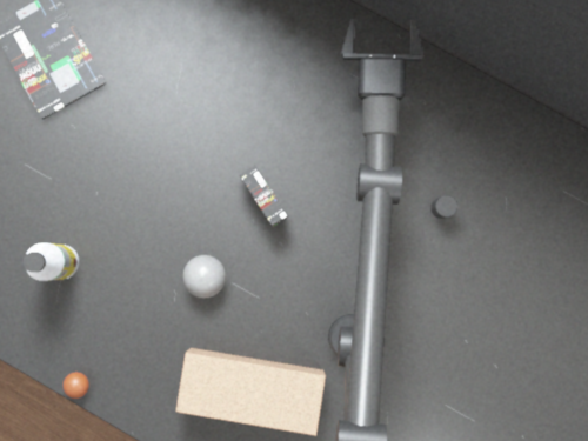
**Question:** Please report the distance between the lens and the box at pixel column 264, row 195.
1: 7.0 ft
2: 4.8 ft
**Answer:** 2

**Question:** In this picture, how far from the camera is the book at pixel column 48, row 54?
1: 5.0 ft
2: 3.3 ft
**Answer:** 1

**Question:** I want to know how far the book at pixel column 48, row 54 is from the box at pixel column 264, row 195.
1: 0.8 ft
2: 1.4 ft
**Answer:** 2

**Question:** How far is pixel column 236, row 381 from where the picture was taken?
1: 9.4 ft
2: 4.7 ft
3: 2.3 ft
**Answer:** 2

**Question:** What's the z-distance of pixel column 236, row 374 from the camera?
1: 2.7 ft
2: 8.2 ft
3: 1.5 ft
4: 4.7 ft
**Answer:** 4

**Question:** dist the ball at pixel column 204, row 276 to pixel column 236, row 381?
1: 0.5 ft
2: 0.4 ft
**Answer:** 1

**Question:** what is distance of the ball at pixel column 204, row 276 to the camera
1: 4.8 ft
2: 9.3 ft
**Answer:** 1

